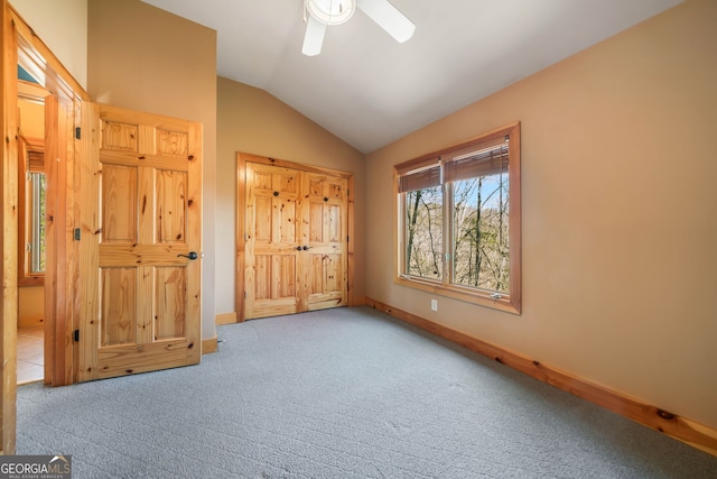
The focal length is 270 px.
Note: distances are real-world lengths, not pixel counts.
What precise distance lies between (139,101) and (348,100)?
6.82 feet

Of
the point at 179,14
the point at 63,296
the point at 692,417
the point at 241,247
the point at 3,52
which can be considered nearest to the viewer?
the point at 3,52

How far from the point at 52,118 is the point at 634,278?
4045 millimetres

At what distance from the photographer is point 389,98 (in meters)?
3.03

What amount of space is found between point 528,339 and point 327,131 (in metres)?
3.64

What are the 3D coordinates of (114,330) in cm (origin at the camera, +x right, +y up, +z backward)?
(-188, -70, -211)

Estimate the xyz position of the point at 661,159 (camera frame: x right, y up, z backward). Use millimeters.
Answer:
(1739, 456, -1570)

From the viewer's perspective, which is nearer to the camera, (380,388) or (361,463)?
(361,463)

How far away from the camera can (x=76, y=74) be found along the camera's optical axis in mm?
2004

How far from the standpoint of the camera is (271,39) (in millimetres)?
2754

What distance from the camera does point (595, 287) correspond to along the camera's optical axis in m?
1.85

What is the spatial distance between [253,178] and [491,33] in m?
2.97

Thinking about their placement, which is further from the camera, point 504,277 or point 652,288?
point 504,277

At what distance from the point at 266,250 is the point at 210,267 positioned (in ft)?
3.71

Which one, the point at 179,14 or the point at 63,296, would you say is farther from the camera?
the point at 179,14

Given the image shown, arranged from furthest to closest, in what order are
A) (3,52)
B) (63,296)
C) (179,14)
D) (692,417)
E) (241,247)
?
(241,247) → (179,14) → (63,296) → (692,417) → (3,52)

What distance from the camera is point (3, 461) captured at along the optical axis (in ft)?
3.95

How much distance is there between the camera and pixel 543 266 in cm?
214

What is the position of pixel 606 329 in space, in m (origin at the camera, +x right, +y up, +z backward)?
(1.62, -0.59, -1.79)

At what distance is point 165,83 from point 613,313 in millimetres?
3884

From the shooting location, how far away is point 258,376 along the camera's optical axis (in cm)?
214

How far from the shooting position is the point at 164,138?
2.26 metres

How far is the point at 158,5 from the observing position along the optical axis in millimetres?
2389
